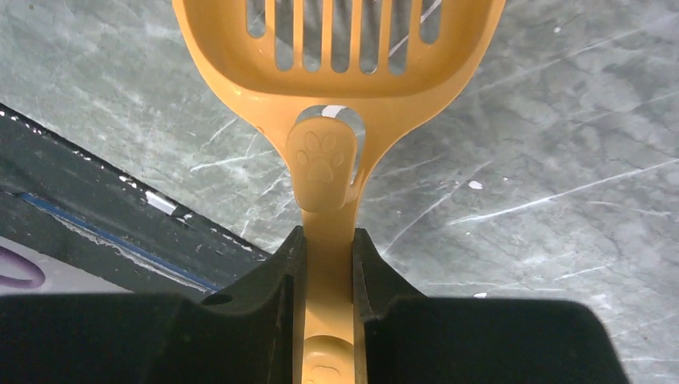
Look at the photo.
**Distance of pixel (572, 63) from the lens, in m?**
0.145 metres

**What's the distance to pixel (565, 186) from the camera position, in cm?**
18.5 centimetres

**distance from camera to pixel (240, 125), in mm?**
178 millimetres

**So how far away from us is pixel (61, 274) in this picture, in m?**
0.276 metres

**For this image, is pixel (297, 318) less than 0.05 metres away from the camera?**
No

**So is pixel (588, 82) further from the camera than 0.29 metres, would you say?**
No

